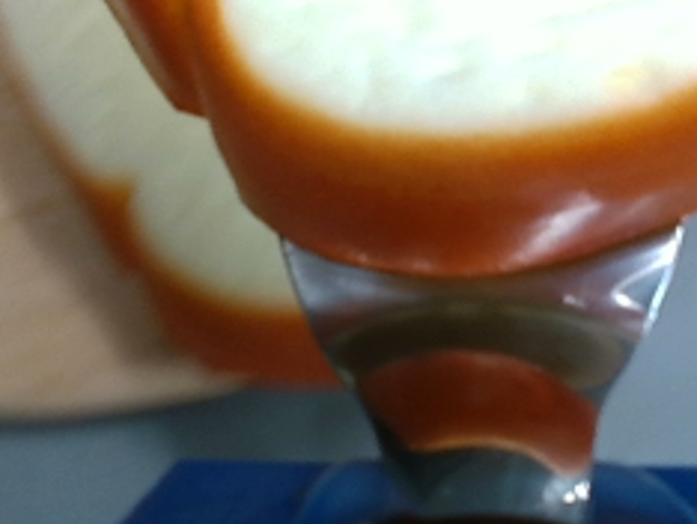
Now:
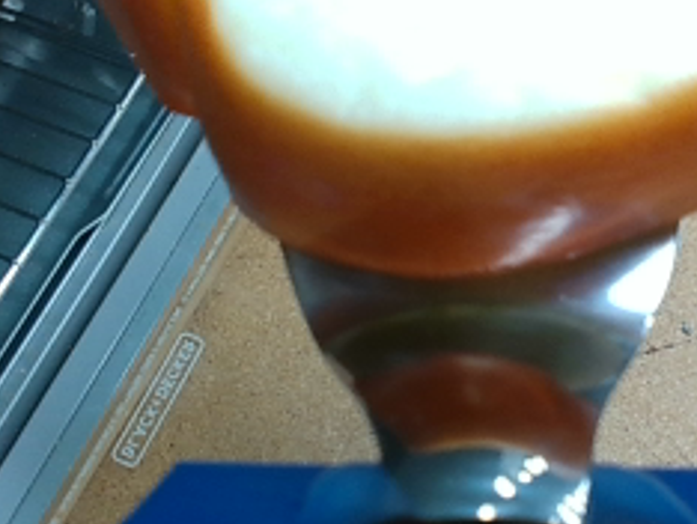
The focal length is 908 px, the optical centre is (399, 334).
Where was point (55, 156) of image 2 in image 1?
out of view
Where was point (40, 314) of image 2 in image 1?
out of view
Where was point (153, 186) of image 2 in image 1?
out of view
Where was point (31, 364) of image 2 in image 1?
out of view
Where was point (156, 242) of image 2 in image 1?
out of view
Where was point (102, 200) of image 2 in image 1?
out of view
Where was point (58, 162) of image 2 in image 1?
out of view
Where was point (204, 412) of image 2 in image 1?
out of view
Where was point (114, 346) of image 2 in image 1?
out of view
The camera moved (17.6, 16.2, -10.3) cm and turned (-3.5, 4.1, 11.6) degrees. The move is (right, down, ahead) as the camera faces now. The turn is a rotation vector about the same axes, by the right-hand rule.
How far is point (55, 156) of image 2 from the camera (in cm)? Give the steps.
Same point in image 1: out of view, so can't triangulate
Depth ≈ 33.9 cm
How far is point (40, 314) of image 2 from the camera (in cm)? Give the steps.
Same point in image 1: out of view, so can't triangulate
Depth ≈ 35.7 cm
